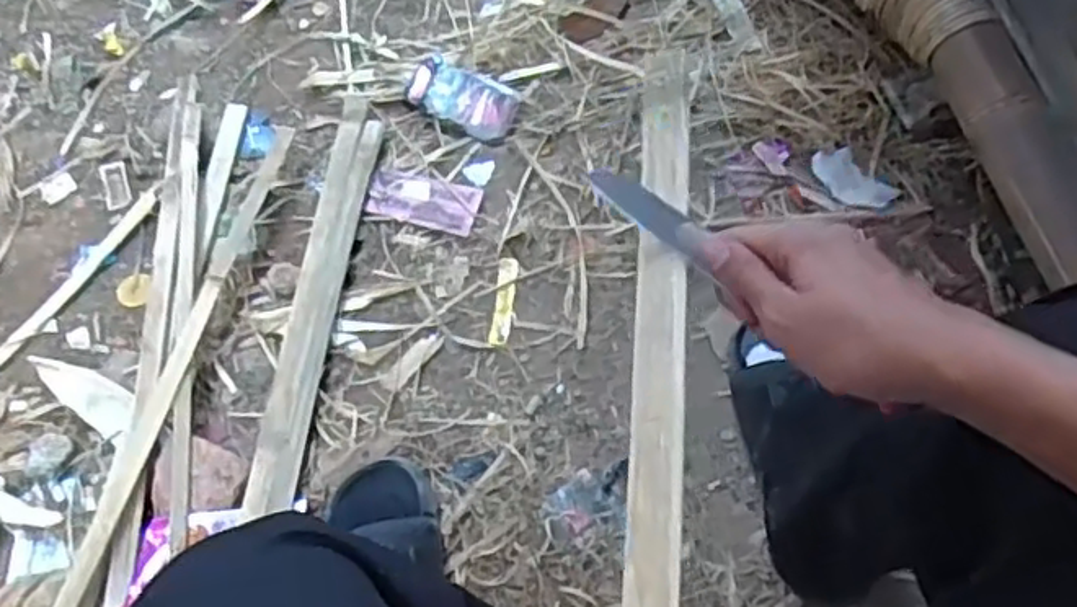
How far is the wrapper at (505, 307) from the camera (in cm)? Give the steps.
Opposite edges: (512, 257), (497, 346)
Real span ~ 9.1 cm
Apparent span = sqrt((512 - 497)**2 + (346 - 257)**2) = 90 px
Focal length ~ 920 px
Depth = focal length * real span / apparent span = 920 * 9.1 / 90 = 93.0 cm
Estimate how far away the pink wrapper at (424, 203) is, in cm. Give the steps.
Opposite edges: (369, 189), (476, 214)
Real span ~ 11.5 cm
Apparent span = sqrt((476 - 369)**2 + (214 - 189)**2) = 110 px
Depth = focal length * real span / apparent span = 920 * 11.5 / 110 = 96.2 cm
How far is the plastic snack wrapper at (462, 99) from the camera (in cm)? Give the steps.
Opposite edges: (412, 73), (514, 123)
Real span ~ 12.3 cm
Apparent span = sqrt((514 - 412)**2 + (123 - 73)**2) = 114 px
Depth = focal length * real span / apparent span = 920 * 12.3 / 114 = 99.3 cm
